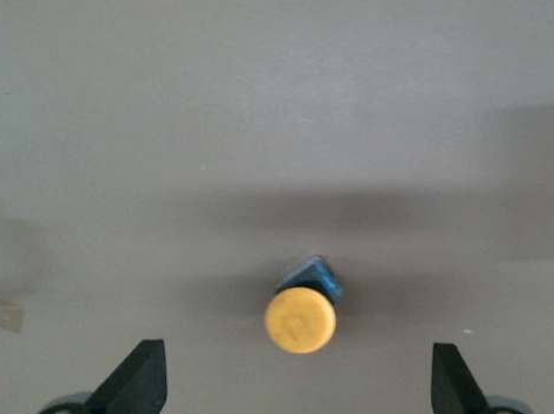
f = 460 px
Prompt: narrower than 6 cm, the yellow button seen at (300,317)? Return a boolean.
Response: True

